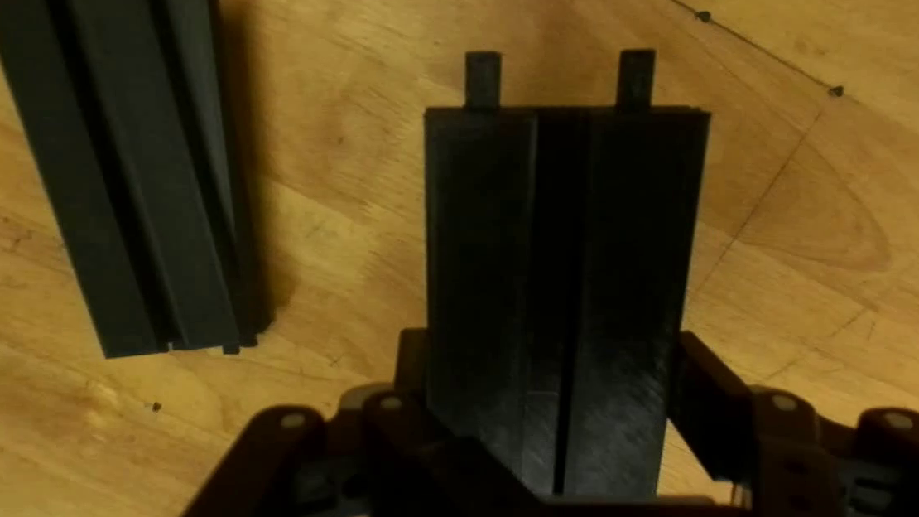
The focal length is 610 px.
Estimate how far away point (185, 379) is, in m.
0.34
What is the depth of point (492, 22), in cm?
27.0
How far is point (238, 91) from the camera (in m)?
0.29
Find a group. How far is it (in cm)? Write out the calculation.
Location: (135, 159)
Edge pixels: (40, 177), (230, 147)
Size in pixels = sqrt((230 - 40)^2 + (177 - 147)^2) = 192 px
Real size ≈ 7.5 cm
Distance from the camera = focal length * real size / size in pixels = 610 * 7.5 / 192 = 23.8 cm
